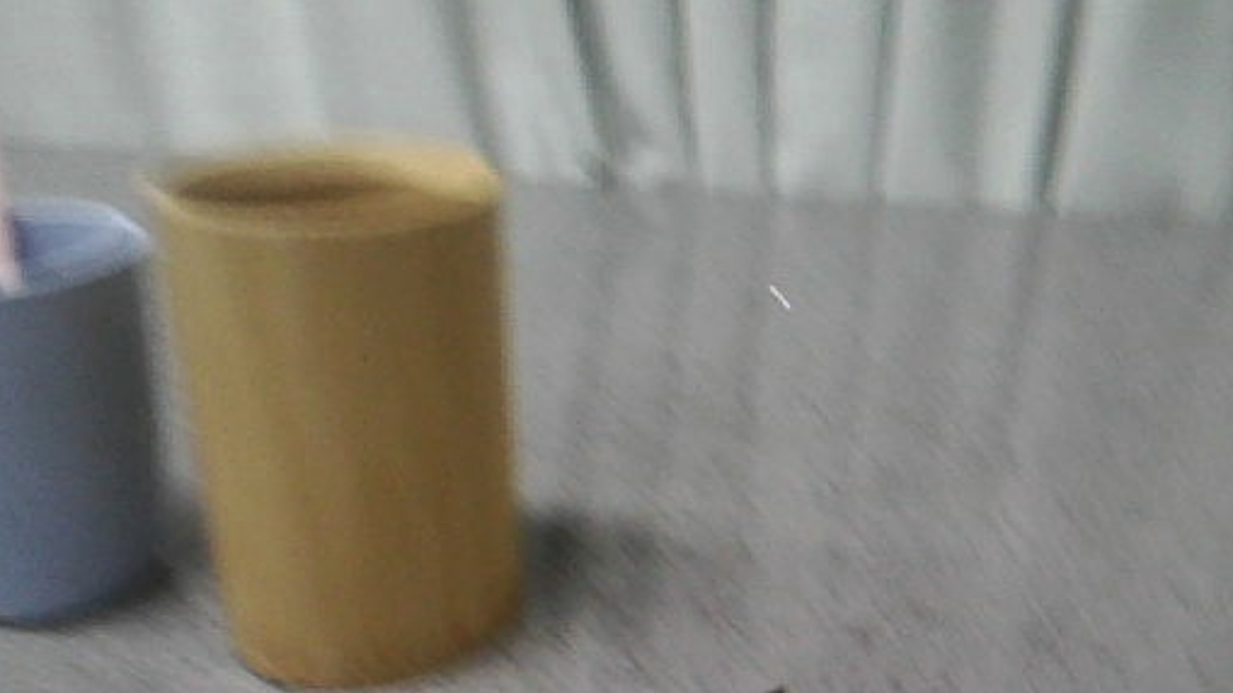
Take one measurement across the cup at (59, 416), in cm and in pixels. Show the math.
Actual span: about 12.3 cm
Edges: (59, 199), (59, 623)
Apparent span = 623 - 199 = 424 px
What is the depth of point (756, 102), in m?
0.76
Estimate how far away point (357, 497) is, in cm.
28.6
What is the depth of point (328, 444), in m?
0.28
